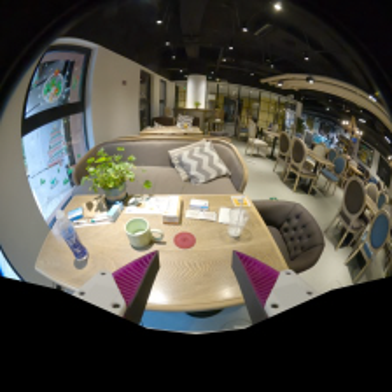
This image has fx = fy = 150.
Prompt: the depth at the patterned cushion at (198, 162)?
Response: roughly 57.9 inches

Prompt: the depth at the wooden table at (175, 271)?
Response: roughly 19.2 inches

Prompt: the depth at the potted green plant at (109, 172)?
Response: roughly 26.0 inches

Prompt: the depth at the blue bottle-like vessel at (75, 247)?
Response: roughly 16.3 inches

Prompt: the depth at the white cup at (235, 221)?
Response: roughly 23.4 inches

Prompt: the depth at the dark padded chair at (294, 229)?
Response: roughly 35.2 inches

